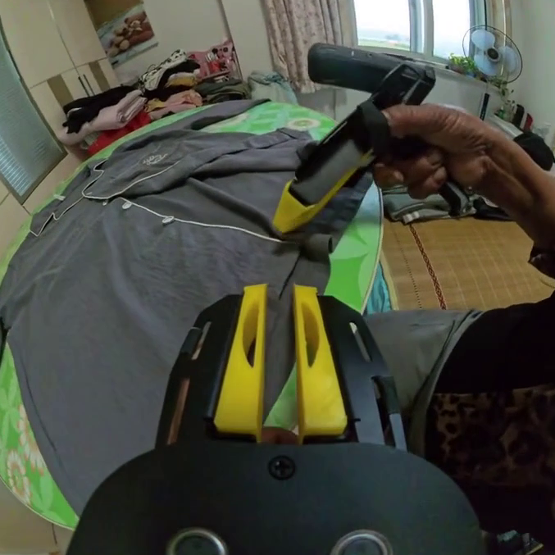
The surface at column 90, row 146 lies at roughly 1042 mm from the camera.
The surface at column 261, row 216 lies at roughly 296 mm from the camera.
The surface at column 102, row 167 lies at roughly 601 mm from the camera.
